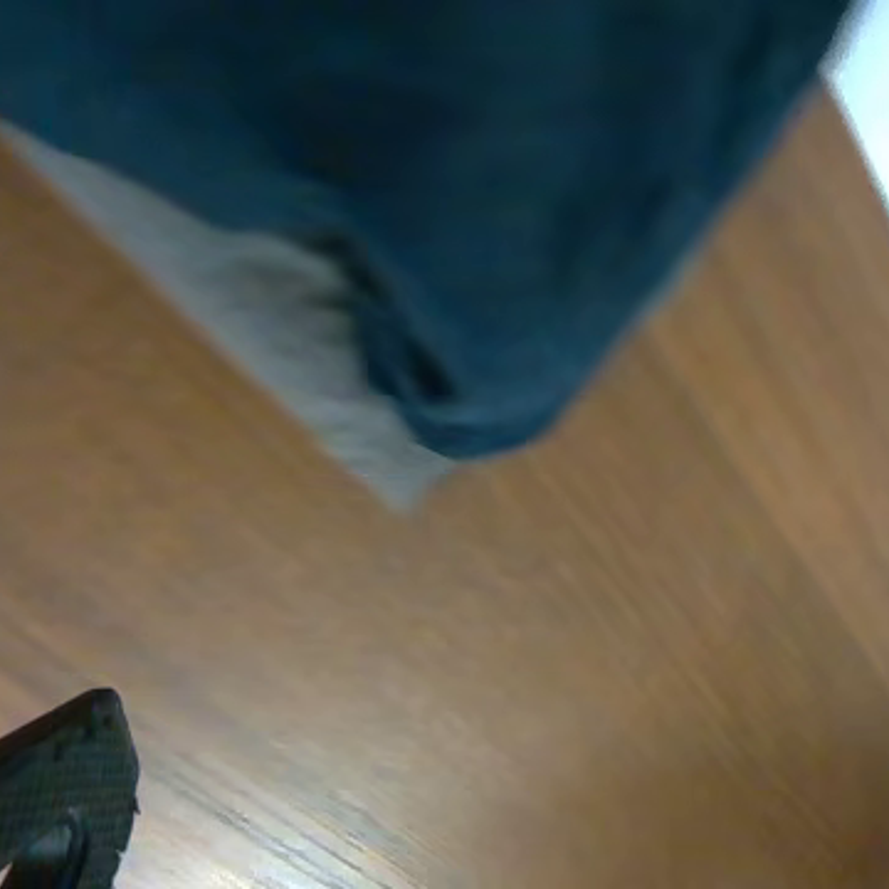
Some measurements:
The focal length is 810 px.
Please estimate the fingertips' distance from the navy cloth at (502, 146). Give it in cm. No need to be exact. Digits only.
23

